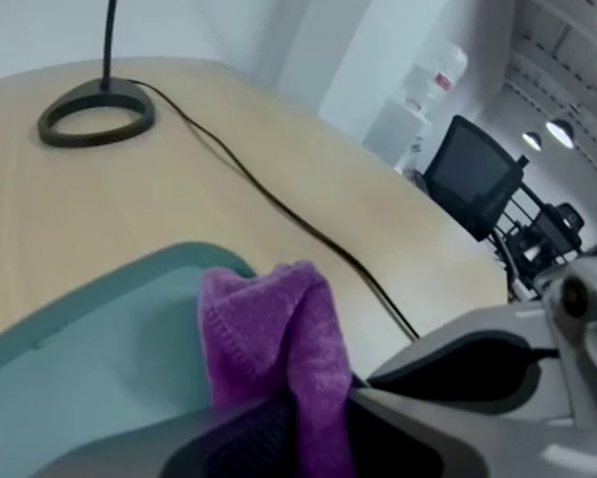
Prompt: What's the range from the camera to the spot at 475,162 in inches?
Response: 33.5 inches.

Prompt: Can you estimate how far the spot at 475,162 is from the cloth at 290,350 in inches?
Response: 44.2 inches.

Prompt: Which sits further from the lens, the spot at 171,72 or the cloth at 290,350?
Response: The spot at 171,72.

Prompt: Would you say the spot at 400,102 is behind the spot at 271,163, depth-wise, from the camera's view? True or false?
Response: True.

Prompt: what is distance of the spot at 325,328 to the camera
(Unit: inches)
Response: 4.3 inches.

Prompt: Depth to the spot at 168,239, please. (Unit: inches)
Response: 6.2 inches.

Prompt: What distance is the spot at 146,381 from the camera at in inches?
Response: 3.5 inches.

